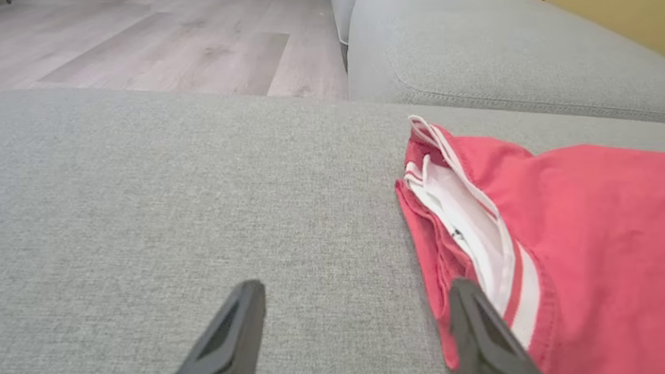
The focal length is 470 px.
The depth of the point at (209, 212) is 240mm.
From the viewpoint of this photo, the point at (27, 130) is 335mm away.
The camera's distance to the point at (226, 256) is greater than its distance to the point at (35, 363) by 51mm.
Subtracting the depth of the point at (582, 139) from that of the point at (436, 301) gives -169mm.
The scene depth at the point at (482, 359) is 79mm.
